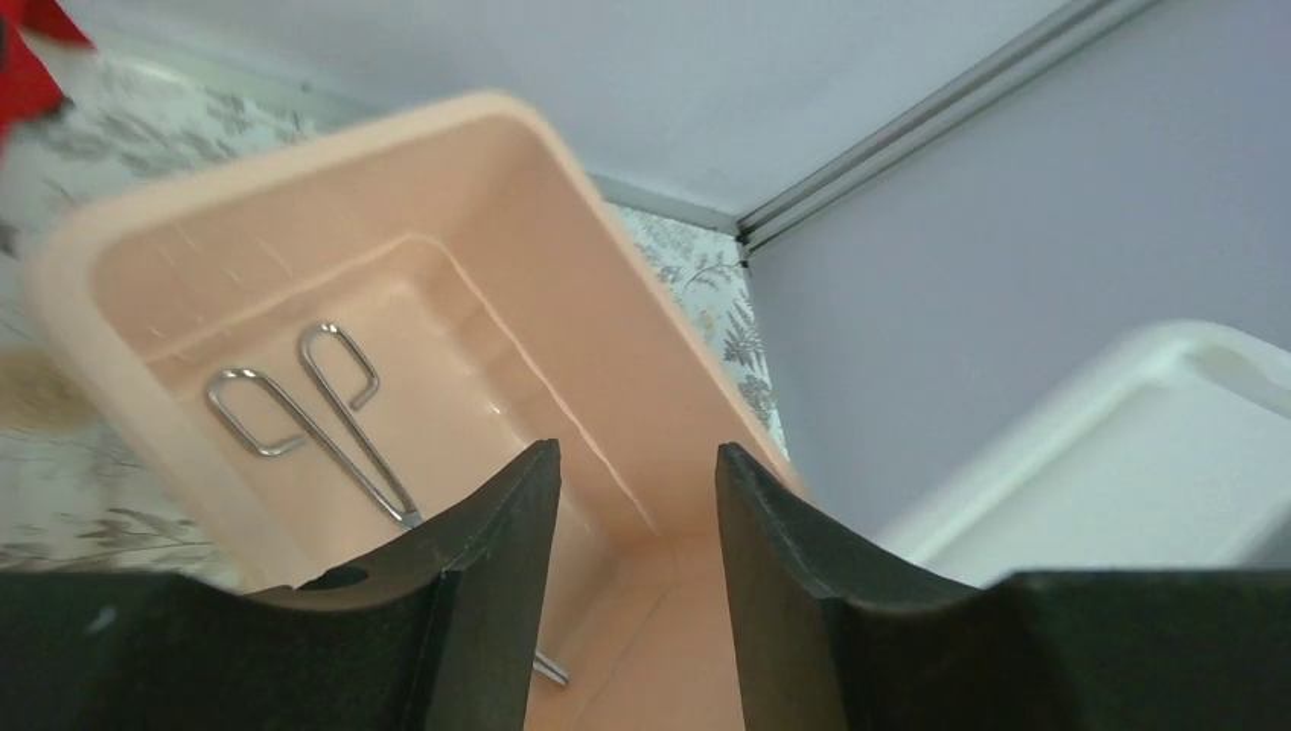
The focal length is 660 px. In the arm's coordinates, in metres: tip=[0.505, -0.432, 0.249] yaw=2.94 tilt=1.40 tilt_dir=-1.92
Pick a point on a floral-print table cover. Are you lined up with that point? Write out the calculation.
Floral-print table cover: pixel (92, 518)
Where the gripper would land if it went straight down: (309, 585)
Error right in the image ≈ -0.089 m
Error up in the image ≈ 0.017 m
Image right, in the arm's axes = (cos(yaw), sin(yaw)) = (cos(2.94), sin(2.94)) = (-0.980, 0.200)
Image up, in the arm's axes = (-sin(yaw), cos(yaw)) = (-0.200, -0.980)
Move = error right × image right + error up × image up = -0.089 × (-0.980, 0.200) + 0.017 × (-0.200, -0.980) = (0.084, -0.034) m
Target = tip + move = (0.505, -0.432) + (0.084, -0.034) = (0.589, -0.466) m
Distance to move = √(0.084² + (-0.034)²) = 0.091 m
Lined up (within 0.02 m)? 0.091 ≥ 0.02, so no
